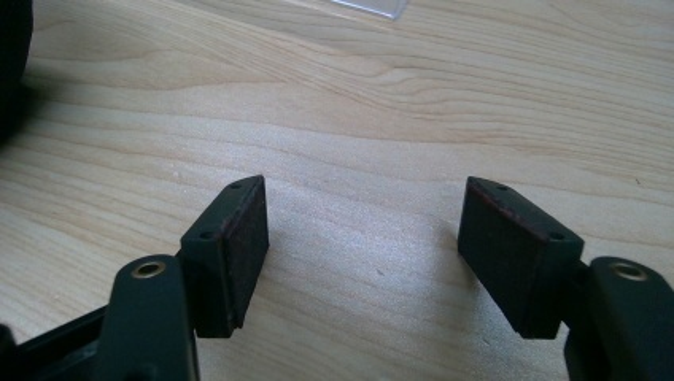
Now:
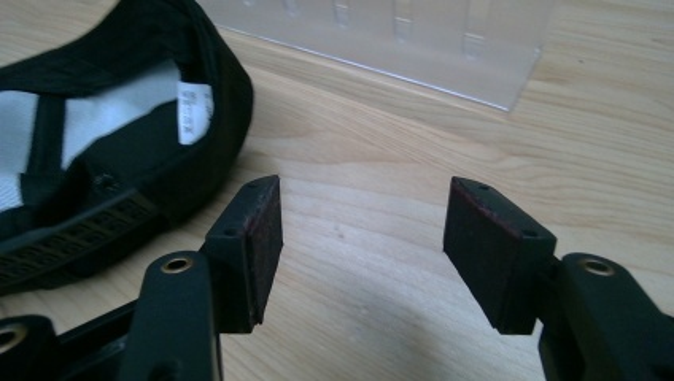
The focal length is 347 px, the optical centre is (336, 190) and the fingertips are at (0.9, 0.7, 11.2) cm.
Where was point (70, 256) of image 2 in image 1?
out of view
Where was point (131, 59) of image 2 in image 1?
out of view
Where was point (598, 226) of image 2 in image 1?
[484, 141]
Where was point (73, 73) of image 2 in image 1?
out of view
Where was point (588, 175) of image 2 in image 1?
[476, 86]
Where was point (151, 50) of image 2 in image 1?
out of view
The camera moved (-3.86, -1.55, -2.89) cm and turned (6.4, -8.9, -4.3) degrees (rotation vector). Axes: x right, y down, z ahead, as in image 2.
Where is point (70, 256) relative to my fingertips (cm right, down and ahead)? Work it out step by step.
In image 1: out of view, so can't triangulate
Depth by eye ~ 14.3 cm
Right of the camera ~ -11.1 cm
Down from the camera ~ 2.8 cm
Offset = (right, down, depth) - fingertips = (-11.1, 2.8, 14.3) - (0.9, 0.7, 11.2) = (-12.0, 2.1, 3.1) cm
If I closed now, would that point be between the fingertips? no
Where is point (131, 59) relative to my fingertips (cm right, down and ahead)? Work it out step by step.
In image 1: out of view, so can't triangulate
Depth by eye ~ 21.3 cm
Right of the camera = (x - centre x) * depth / focal length = (131 - 336) * 21.3 / 347 = -12.6 cm
Down from the camera = (y - centre y) * depth / focal length = (59 - 190) * 21.3 / 347 = -8.0 cm
Offset = (right, down, depth) - fingertips = (-12.6, -8.0, 21.3) - (0.9, 0.7, 11.2) = (-13.5, -8.7, 10.1) cm
If I closed now, would that point be between the fingertips? no
